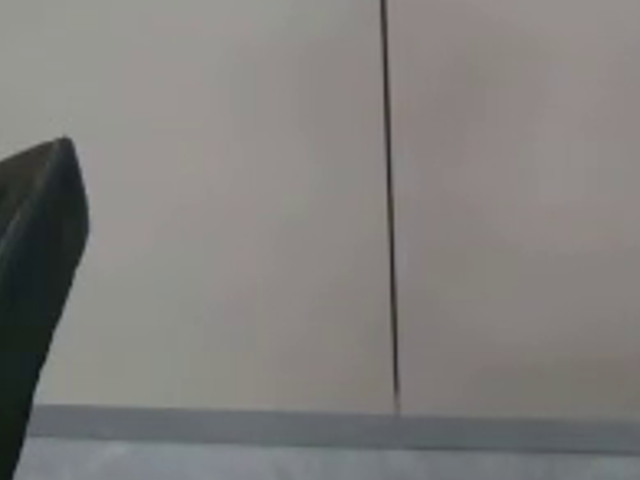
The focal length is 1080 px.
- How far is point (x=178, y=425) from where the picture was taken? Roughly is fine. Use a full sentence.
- Point (x=178, y=425) has a depth from the camera of 92 centimetres.
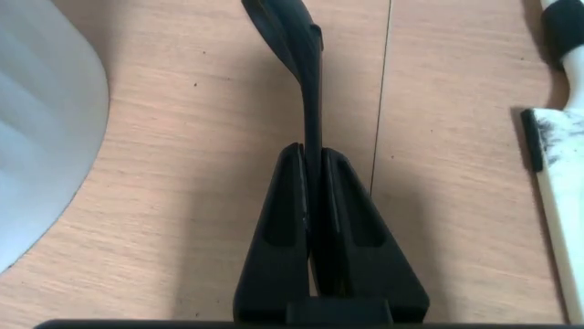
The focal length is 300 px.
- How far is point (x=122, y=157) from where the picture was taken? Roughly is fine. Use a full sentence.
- Point (x=122, y=157) has a depth from the camera of 17 centimetres.
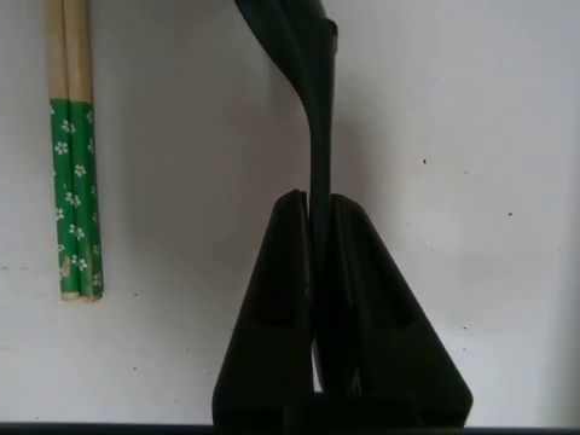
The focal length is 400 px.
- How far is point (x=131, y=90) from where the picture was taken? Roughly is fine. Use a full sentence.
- Point (x=131, y=90) has a depth from the camera of 15 centimetres.
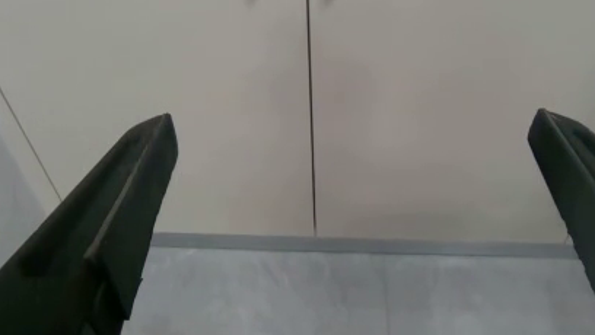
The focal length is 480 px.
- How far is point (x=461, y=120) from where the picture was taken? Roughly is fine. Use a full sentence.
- Point (x=461, y=120) has a depth from the camera of 61 centimetres.
